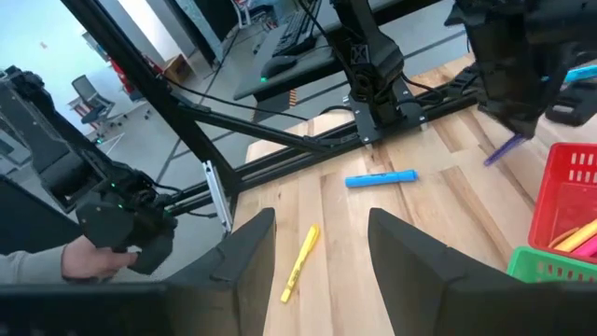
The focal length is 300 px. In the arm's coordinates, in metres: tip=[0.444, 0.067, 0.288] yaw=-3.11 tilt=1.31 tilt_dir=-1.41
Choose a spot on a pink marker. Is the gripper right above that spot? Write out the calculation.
Pink marker: at (588, 248)
Where the gripper would land: below the picture
Offset right in the picture: about 0.185 m
Offset up in the picture: about 0.122 m
Picture right, in the arm's axes = (cos(yaw), sin(yaw)) = (cos(-3.11), sin(-3.11)) = (-1.000, -0.032)
Picture up, in the arm's axes = (-sin(yaw), cos(yaw)) = (0.032, -1.000)
Move = offset right * picture right + offset up * picture up = 0.185 * (-1.000, -0.032) + 0.122 * (0.032, -1.000) = (-0.181, -0.128) m
Target = tip + move = (0.444, 0.067) + (-0.181, -0.128) = (0.263, -0.061) m
Length of the move = sqrt((-0.181)^2 + (-0.128)^2) = 0.222 m
Lined up (within 0.02 m)? 0.222 >= 0.02, so no
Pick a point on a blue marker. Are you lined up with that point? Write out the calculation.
Blue marker: at (401, 176)
Where the gripper would land: below the picture
Offset right in the picture: about 0.045 m
Offset up in the picture: about 0.310 m
Picture right, in the arm's axes = (cos(yaw), sin(yaw)) = (cos(-3.11), sin(-3.11)) = (-1.000, -0.032)
Picture up, in the arm's axes = (-sin(yaw), cos(yaw)) = (0.032, -1.000)
Move = offset right * picture right + offset up * picture up = 0.045 * (-1.000, -0.032) + 0.310 * (0.032, -1.000) = (-0.035, -0.311) m
Target = tip + move = (0.444, 0.067) + (-0.035, -0.311) = (0.409, -0.244) m
Length of the move = sqrt((-0.035)^2 + (-0.311)^2) = 0.313 m
Lined up (within 0.02 m)? 0.313 >= 0.02, so no
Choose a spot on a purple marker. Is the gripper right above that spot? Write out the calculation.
Purple marker: at (517, 139)
Where the gripper would land: below the picture
Offset right in the picture: about 0.208 m
Offset up in the picture: about 0.289 m
Picture right, in the arm's axes = (cos(yaw), sin(yaw)) = (cos(-3.11), sin(-3.11)) = (-1.000, -0.032)
Picture up, in the arm's axes = (-sin(yaw), cos(yaw)) = (0.032, -1.000)
Move = offset right * picture right + offset up * picture up = 0.208 * (-1.000, -0.032) + 0.289 * (0.032, -1.000) = (-0.199, -0.296) m
Target = tip + move = (0.444, 0.067) + (-0.199, -0.296) = (0.245, -0.229) m
Length of the move = sqrt((-0.199)^2 + (-0.296)^2) = 0.357 m
Lined up (within 0.02 m)? 0.357 >= 0.02, so no
